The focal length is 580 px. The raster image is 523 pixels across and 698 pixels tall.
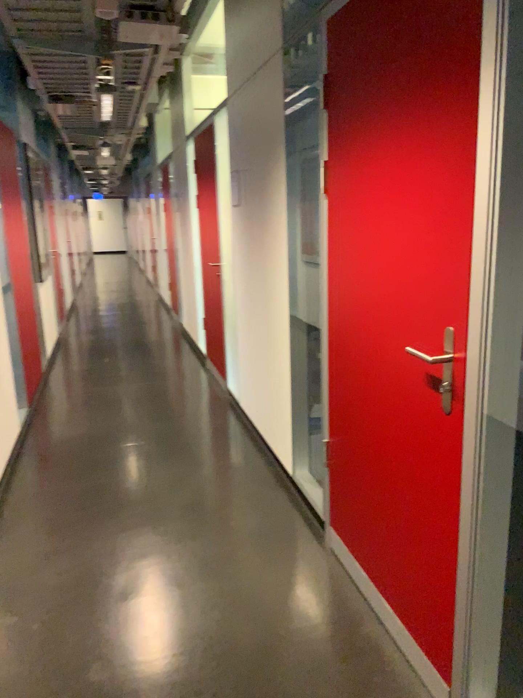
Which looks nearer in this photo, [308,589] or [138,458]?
[308,589]

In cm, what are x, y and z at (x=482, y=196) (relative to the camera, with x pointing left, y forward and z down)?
(-50, 129, -32)

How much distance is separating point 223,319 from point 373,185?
2.64 m

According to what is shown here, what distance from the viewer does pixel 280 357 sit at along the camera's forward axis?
303 centimetres

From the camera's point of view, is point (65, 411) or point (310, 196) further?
point (65, 411)

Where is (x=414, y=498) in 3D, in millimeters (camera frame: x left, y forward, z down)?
(-460, 1733, 472)

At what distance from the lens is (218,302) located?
179 inches

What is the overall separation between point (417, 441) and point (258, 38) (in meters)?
2.16

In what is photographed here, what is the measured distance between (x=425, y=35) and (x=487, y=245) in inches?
23.4

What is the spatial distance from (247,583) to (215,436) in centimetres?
157

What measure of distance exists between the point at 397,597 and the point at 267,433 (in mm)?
1603

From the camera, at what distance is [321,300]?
2656mm

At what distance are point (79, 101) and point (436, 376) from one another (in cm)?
359

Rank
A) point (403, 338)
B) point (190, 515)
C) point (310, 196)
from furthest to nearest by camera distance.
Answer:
point (190, 515) > point (310, 196) > point (403, 338)

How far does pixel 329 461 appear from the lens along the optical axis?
2449 millimetres

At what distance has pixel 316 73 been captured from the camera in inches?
97.6

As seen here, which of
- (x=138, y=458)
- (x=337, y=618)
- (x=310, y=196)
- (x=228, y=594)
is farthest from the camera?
(x=138, y=458)

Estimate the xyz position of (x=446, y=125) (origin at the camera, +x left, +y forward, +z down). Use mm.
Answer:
(-456, 1417, -528)

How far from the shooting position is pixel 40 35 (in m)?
2.73

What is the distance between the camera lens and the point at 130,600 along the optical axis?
223cm

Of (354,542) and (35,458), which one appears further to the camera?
(35,458)

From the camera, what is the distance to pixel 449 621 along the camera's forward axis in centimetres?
161

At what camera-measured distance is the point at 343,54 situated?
1.95 metres
